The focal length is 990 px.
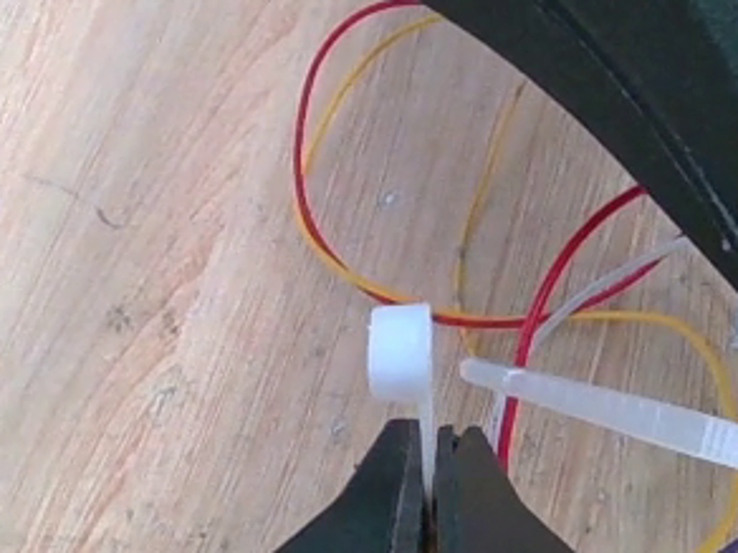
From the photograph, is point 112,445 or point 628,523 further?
point 112,445

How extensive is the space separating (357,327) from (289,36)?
12.0cm

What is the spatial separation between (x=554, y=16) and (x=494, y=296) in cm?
14.9

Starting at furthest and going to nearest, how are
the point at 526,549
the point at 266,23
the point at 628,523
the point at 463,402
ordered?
1. the point at 266,23
2. the point at 463,402
3. the point at 628,523
4. the point at 526,549

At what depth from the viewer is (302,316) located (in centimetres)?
27.3

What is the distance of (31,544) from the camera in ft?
0.903

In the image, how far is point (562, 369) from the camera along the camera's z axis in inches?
9.06

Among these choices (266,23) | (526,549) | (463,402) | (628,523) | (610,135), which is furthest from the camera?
(266,23)

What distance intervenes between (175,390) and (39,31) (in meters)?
0.195

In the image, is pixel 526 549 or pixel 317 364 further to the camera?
pixel 317 364

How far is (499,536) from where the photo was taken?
9.4cm

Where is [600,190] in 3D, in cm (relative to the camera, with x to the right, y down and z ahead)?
(5.9, -2.2, 25.1)

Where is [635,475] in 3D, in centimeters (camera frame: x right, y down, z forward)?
(5.8, 4.3, 21.0)

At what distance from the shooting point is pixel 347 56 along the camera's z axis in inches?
12.52

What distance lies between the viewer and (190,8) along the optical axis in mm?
368

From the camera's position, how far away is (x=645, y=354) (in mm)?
223

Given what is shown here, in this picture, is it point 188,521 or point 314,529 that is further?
point 188,521

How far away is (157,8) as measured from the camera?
377 millimetres

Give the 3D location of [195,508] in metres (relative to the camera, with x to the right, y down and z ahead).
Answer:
(-0.045, 0.061, 0.257)

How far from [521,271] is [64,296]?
153 millimetres

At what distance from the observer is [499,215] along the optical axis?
261mm

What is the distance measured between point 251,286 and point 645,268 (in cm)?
11.3

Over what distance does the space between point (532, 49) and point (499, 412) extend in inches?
5.16
